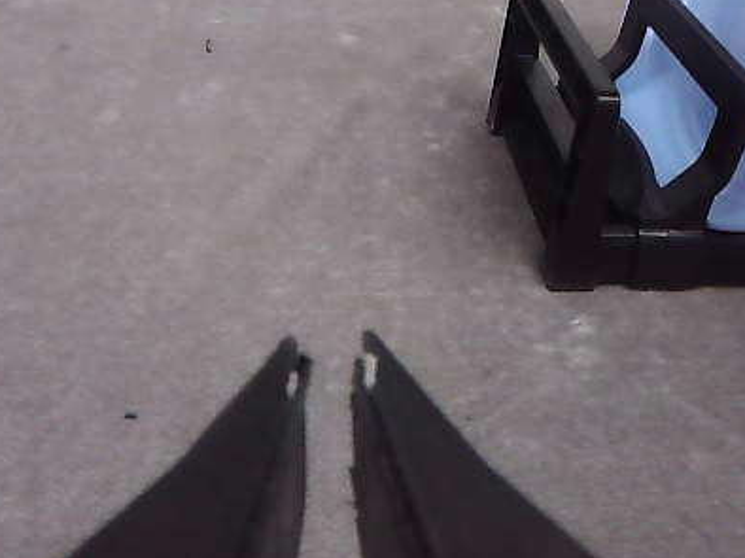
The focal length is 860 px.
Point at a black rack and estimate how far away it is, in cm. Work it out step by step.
Location: (615, 229)
Edges: (698, 284), (701, 23)
Size in pixels = √((701 - 698)² + (284 - 23)²) = 261 px
True size ≈ 9.6 cm
Distance = focal length × true size / size in pixels = 860 × 9.6 / 261 = 31.6 cm
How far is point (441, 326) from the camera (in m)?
0.29
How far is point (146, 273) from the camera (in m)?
0.31
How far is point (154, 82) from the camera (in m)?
0.43
